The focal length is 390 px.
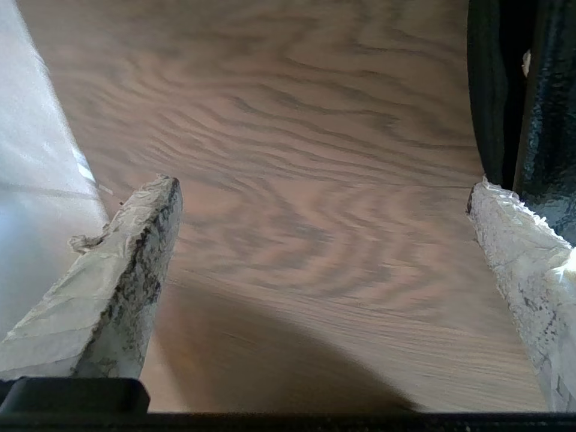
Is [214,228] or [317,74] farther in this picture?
[214,228]

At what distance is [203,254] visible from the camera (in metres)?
0.41

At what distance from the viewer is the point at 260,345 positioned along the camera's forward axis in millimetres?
437

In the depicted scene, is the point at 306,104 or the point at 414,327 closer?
the point at 306,104

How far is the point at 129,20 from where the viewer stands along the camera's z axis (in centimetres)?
30.9

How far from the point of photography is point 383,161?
0.884 feet

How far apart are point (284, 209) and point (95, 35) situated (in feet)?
0.72

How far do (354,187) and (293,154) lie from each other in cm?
5.4

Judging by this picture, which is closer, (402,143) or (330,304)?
(402,143)

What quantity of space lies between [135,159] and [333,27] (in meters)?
0.23

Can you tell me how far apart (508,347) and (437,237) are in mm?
108

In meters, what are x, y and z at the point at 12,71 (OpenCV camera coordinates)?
(-0.283, -0.149, 0.401)

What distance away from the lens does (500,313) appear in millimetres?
283

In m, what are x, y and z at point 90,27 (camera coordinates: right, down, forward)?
(-0.168, -0.160, 0.330)

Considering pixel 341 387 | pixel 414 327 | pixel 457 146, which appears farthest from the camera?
pixel 341 387

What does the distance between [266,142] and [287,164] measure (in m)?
0.02

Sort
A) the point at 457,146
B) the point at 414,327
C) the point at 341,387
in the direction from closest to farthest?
the point at 457,146, the point at 414,327, the point at 341,387

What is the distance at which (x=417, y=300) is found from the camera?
1.022 feet

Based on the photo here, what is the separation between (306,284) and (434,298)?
0.11 metres

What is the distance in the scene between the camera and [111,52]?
1.089 feet

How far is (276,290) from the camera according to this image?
38.1cm

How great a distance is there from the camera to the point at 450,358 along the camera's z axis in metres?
0.32

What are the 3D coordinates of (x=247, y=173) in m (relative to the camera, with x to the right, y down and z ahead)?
(-0.034, -0.035, 0.328)
